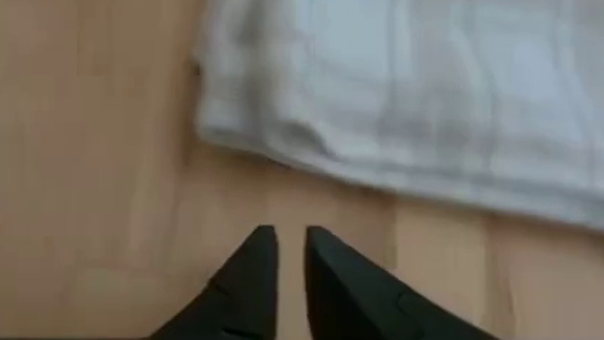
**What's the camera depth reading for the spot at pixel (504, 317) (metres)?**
0.165

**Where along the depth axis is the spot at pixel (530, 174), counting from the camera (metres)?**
0.173

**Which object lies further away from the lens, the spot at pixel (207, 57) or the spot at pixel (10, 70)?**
spot at pixel (207, 57)

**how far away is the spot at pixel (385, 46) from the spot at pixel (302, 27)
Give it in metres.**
0.032

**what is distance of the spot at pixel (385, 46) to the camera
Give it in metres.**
0.163

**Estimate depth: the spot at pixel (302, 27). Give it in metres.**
0.148

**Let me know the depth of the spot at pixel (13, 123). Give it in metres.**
0.114

